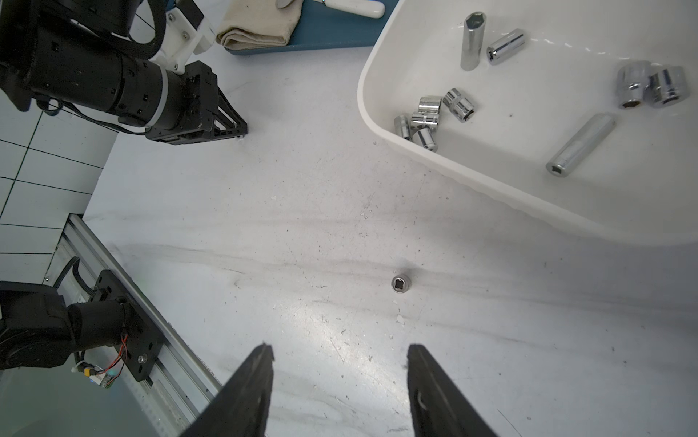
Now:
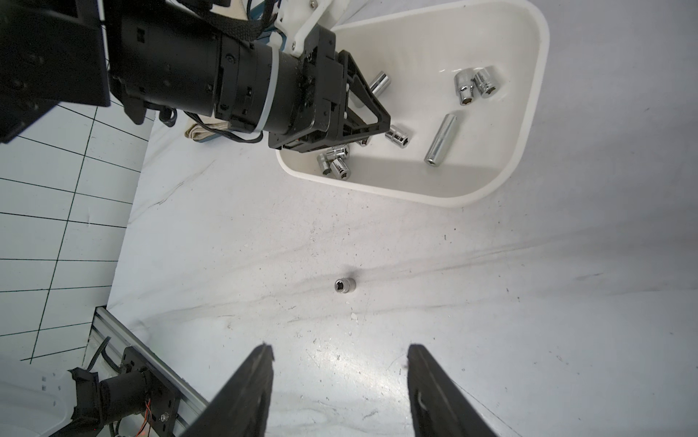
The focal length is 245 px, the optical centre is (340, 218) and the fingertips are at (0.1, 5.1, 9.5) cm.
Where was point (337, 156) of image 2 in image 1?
[425, 124]
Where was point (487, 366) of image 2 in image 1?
[561, 425]
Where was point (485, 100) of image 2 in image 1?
[653, 110]
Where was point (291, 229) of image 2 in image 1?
[338, 196]
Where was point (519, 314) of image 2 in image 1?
[619, 380]
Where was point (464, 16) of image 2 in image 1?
out of view
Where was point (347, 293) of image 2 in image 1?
[398, 292]
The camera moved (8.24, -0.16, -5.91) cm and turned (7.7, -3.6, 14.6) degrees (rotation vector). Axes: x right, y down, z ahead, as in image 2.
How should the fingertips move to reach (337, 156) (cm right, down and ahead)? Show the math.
In image 1: (425, 124)
Lens distortion: small
With the camera's turn undone = (425, 124) rotated by (-7.7, 3.6, -14.6) degrees = (416, 139)
Disparity in x = 416 - 337 = 79 px
Pixels from centre = 416 - 340 = 76 px
Depth = (focal length * move right - pixels from centre * move ahead) / disparity = (245 * 8.24 - 76 * (-5.91)) / 79 = (2018.8 - (-449.16)) / 79 = 2467.96 / 79 = 31.2 cm
Right of the camera ≈ -0.4 cm
Down from the camera ≈ -7.4 cm
Offset = (right, down, depth) - fingertips = (-0.4, -7.4, 31.2) - (0.1, 5.1, 9.5) = (-0.5, -12.5, 21.7) cm
Between the fingers? no
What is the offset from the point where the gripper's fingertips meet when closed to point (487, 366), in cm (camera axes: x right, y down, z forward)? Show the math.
In image 1: (561, 425)
Lens distortion: small
With the camera's turn undone = (561, 425) rotated by (-7.7, 3.6, -14.6) degrees = (682, 426)
Disparity in x = 682 - 487 = 195 px
Pixels from centre = 682 - 340 = 342 px
Depth = (focal length * move right - pixels from centre * move ahead) / disparity = (245 * 8.24 - 342 * (-5.91)) / 195 = (2018.8 - (-2021.22)) / 195 = 4040.02 / 195 = 20.7 cm
Right of the camera ≈ 12.5 cm
Down from the camera ≈ 11.7 cm
Offset = (right, down, depth) - fingertips = (12.5, 11.7, 20.7) - (0.1, 5.1, 9.5) = (12.4, 6.6, 11.2) cm
Between the fingers? no
